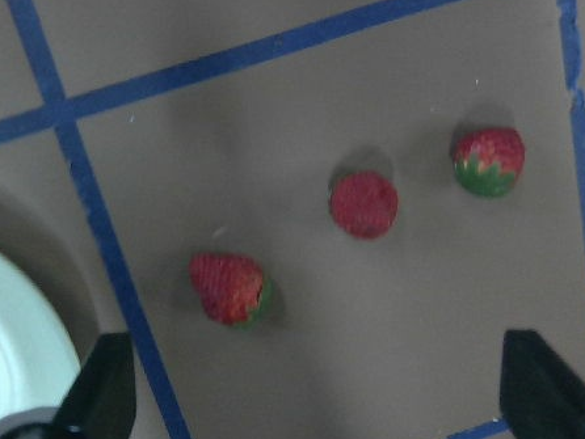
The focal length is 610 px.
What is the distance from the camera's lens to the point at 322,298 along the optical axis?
30.7 centimetres

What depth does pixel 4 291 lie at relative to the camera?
0.258m

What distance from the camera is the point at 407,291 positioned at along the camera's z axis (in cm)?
31.6

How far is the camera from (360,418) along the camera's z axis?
33.3cm

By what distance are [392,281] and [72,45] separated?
186 mm

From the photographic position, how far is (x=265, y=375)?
0.314m

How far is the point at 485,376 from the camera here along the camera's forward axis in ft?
1.120

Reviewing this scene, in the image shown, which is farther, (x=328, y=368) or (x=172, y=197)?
(x=328, y=368)

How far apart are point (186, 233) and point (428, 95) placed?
130 mm

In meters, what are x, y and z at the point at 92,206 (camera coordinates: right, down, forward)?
(-0.089, -0.006, 0.270)

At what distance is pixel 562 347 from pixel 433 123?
15.2 centimetres

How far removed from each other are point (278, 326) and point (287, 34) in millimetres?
141

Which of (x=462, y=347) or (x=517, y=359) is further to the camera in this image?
(x=462, y=347)

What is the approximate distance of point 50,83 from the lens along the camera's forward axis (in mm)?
251

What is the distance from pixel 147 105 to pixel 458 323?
0.635ft

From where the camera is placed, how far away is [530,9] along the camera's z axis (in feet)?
0.931

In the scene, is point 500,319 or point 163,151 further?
point 500,319

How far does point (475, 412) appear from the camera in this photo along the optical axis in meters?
0.347

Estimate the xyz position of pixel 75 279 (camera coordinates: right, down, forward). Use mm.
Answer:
(-99, 28, 278)

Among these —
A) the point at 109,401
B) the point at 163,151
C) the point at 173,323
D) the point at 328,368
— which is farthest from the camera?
the point at 328,368

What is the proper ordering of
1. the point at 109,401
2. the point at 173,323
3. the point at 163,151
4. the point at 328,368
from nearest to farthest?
the point at 109,401
the point at 163,151
the point at 173,323
the point at 328,368

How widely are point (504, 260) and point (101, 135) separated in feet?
0.686

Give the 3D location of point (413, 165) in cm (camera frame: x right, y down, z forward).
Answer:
(5.8, -2.6, 29.6)
